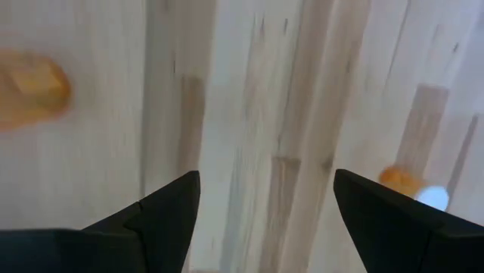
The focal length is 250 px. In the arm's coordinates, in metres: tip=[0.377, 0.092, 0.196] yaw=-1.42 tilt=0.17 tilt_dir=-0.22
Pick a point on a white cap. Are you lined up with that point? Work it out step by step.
White cap: pixel (432, 196)
Going straight down, the gripper lands at: (243, 124)
Error right in the image ≈ 0.204 m
Error up in the image ≈ -0.071 m
Image right, in the arm's axes = (cos(yaw), sin(yaw)) = (cos(-1.42), sin(-1.42)) = (0.150, -0.989)
Image up, in the arm's axes = (-sin(yaw), cos(yaw)) = (0.989, 0.150)
Move = error right * image right + error up * image up = 0.204 * (0.150, -0.989) + (-0.071) * (0.989, 0.150) = (-0.040, -0.212) m
Target = tip + move = (0.377, 0.092) + (-0.040, -0.212) = (0.337, -0.120) m
Distance to move = sqrt((-0.040)^2 + (-0.212)^2) = 0.216 m
Lined up (within 0.02 m)? 0.216 >= 0.02, so no
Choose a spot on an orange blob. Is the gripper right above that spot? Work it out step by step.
Orange blob: pixel (34, 83)
Going straight down, the gripper lands at: (243, 124)
Error right in the image ≈ -0.238 m
Error up in the image ≈ 0.050 m
Image right, in the arm's axes = (cos(yaw), sin(yaw)) = (cos(-1.42), sin(-1.42)) = (0.150, -0.989)
Image up, in the arm's axes = (-sin(yaw), cos(yaw)) = (0.989, 0.150)
Move = error right * image right + error up * image up = -0.238 * (0.150, -0.989) + 0.050 * (0.989, 0.150) = (0.014, 0.243) m
Target = tip + move = (0.377, 0.092) + (0.014, 0.243) = (0.391, 0.335) m
Distance to move = sqrt(0.014^2 + 0.243^2) = 0.243 m
Lined up (within 0.02 m)? 0.243 >= 0.02, so no
